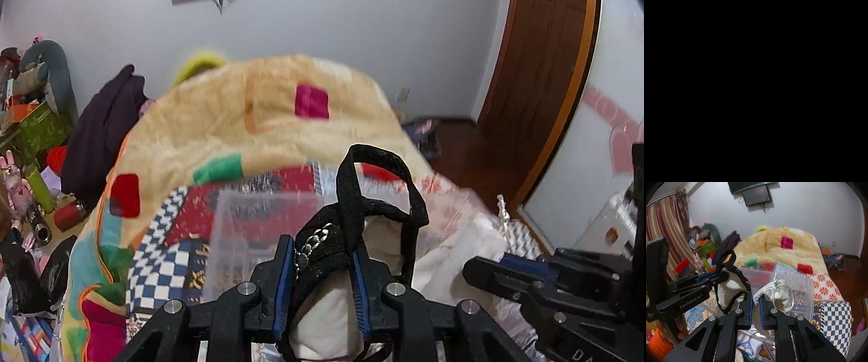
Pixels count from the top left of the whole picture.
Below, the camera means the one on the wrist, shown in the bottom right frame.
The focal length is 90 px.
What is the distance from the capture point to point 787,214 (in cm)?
98.7

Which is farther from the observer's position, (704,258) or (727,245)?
(704,258)

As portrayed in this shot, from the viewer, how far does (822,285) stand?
0.276m

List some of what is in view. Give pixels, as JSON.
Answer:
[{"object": "white drawstring bag", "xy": [779, 297]}, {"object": "curtain", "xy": [662, 228]}, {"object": "patchwork quilt", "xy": [836, 320]}]

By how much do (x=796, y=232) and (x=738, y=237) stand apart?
23.87 inches

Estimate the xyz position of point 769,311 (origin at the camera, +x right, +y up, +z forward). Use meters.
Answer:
(0.015, -0.036, 0.076)

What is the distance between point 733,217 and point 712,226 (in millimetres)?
495

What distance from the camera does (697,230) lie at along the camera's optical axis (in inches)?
56.31

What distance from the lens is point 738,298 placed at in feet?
0.561

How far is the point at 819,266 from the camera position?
38.2 centimetres

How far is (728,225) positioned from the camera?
1396 millimetres

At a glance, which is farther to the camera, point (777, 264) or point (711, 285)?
point (777, 264)

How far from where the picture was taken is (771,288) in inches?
4.64

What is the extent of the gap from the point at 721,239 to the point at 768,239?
1.442 meters

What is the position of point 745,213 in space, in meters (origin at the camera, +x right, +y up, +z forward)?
(-0.137, 1.005, 1.157)

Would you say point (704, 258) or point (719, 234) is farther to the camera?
point (719, 234)

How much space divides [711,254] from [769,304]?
1258mm

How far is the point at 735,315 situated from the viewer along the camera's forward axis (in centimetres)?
7.1
